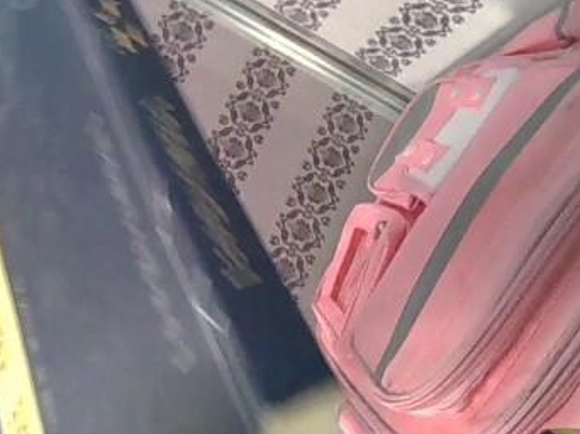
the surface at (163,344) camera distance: 8 cm.
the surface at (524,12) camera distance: 79 cm.
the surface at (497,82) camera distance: 49 cm.
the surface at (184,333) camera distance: 7 cm.
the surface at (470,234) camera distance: 37 cm.
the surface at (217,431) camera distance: 7 cm.
